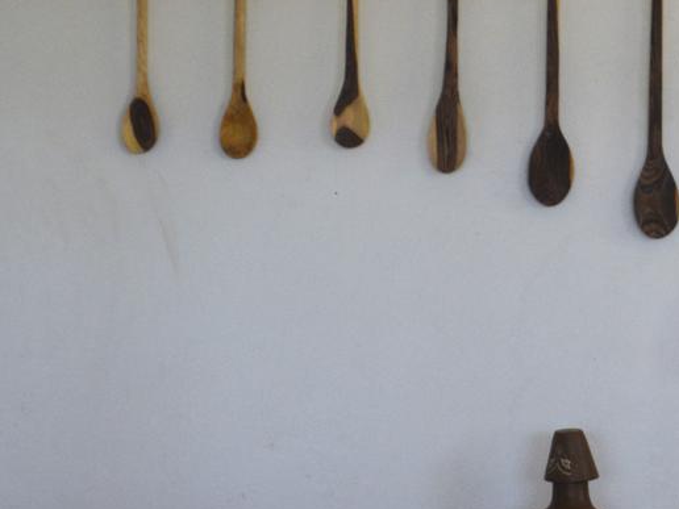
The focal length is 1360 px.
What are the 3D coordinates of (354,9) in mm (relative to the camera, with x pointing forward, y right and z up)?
(2563, 29, 459)

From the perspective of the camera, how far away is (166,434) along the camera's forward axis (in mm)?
2563

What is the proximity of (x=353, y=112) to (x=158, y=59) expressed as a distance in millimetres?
388

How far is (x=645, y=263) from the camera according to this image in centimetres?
252

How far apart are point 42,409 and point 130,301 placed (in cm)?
26

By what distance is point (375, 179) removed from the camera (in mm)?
2567

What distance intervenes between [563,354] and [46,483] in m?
0.99

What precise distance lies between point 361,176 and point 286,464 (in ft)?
1.83

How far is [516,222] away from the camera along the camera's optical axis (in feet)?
8.33

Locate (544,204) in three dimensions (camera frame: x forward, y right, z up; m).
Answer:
(2.53, 0.38, 0.09)

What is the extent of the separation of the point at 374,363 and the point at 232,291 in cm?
30

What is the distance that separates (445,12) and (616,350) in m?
0.72

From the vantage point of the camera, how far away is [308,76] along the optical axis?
8.49 ft

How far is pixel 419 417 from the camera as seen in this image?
2531mm

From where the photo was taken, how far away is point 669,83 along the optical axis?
8.32 ft

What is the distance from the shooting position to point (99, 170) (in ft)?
8.55

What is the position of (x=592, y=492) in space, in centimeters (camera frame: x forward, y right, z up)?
(249, 47, -44)

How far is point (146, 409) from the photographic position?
8.43 ft
